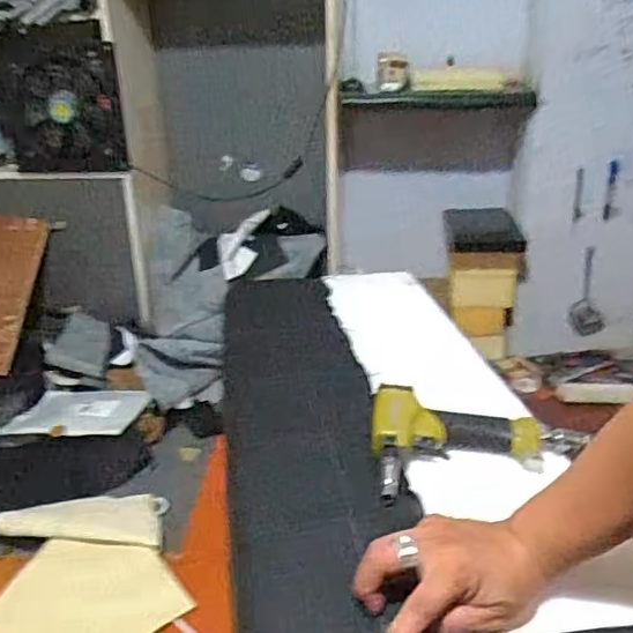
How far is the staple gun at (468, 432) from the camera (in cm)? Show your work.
Edge pixels: (371, 442), (543, 442)
Actual span ≈ 17.3 cm
Span in pixels = 543 - 371 = 172 px
Focal length ≈ 660 px
Distance = focal length · actual span / span in pixels = 660 · 17.3 / 172 = 66.4 cm
